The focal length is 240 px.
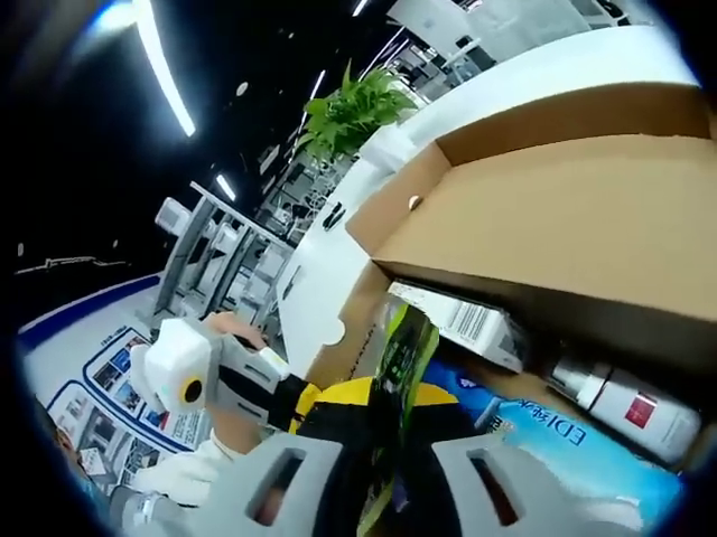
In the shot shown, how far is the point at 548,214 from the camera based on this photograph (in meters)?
0.096

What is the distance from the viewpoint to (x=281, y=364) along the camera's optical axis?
183 mm

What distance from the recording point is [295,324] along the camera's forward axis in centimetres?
64.3

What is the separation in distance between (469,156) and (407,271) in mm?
152

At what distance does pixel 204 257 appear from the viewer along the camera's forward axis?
8.632 ft

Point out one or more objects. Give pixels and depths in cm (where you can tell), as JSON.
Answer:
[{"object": "red label", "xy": [627, 407]}, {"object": "barcode", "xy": [464, 320], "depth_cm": 12.7}, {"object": "green plant", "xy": [347, 113], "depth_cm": 52.2}, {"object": "blue pack", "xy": [550, 443]}]

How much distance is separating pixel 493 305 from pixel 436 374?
54 millimetres

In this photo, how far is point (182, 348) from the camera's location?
0.392 feet

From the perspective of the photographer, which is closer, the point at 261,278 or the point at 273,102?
the point at 261,278

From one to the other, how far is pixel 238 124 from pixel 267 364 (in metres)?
3.950

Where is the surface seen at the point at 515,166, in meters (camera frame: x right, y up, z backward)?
(0.111, 0.086, -0.153)

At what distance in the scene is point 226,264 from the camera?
1909mm

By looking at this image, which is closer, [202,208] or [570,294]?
[570,294]

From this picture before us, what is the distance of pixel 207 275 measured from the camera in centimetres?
280.3

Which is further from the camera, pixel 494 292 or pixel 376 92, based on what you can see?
pixel 376 92

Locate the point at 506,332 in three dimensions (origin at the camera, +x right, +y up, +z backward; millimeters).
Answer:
(71, -33, -113)

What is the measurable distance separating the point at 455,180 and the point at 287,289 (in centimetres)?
98.9

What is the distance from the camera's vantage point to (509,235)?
10.8 cm
